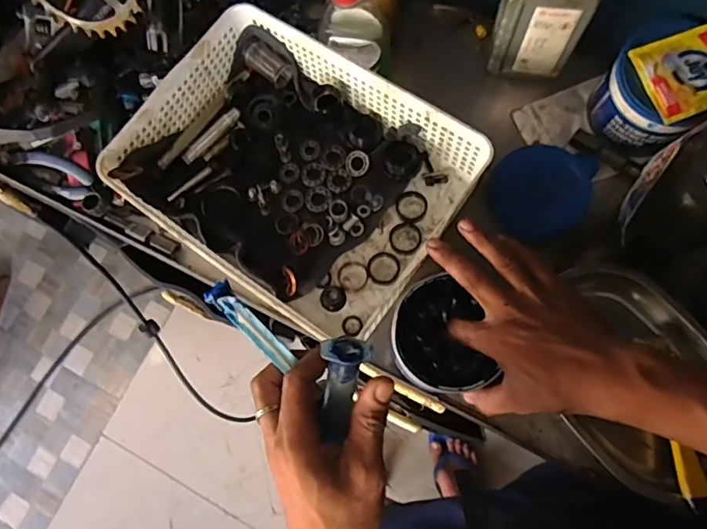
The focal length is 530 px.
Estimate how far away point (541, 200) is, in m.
0.560
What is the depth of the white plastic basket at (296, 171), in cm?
56.1
